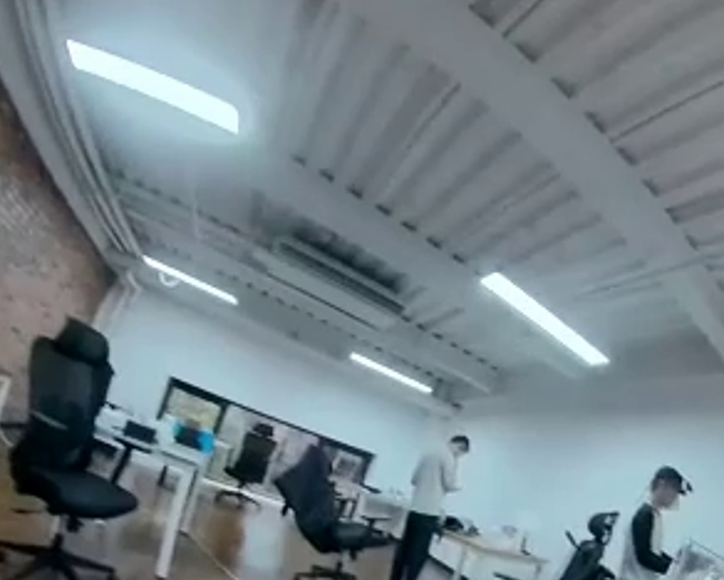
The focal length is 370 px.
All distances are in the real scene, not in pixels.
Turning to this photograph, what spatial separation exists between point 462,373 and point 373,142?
332.7 centimetres

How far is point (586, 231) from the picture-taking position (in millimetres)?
2333

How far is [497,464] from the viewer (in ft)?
13.52

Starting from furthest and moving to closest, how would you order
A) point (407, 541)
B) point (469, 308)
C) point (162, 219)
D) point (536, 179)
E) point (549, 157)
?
point (162, 219)
point (469, 308)
point (407, 541)
point (536, 179)
point (549, 157)

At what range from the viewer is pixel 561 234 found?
2.48 metres

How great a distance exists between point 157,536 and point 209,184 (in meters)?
3.11

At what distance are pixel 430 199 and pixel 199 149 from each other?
5.738 feet

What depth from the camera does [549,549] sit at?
2.70m

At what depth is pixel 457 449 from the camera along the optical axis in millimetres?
3173

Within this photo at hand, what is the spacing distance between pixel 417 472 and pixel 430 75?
9.798 ft

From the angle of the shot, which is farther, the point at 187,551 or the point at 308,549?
the point at 308,549

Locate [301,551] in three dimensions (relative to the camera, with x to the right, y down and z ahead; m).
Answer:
(-0.796, 2.579, 3.374)

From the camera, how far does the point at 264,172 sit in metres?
3.06

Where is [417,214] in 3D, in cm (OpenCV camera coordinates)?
(41.4, -59.7, 306.2)

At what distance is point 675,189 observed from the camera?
1706 millimetres

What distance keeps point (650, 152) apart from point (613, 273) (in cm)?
111.5

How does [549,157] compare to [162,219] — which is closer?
[549,157]

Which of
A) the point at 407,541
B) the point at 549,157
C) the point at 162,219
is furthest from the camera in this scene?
the point at 162,219

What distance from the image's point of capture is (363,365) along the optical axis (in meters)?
5.41

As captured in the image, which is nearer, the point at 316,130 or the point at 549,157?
the point at 549,157

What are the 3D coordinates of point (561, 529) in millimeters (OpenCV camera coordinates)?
(1810, 2216, 2701)

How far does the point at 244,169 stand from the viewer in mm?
3029

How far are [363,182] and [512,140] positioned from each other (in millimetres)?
1223
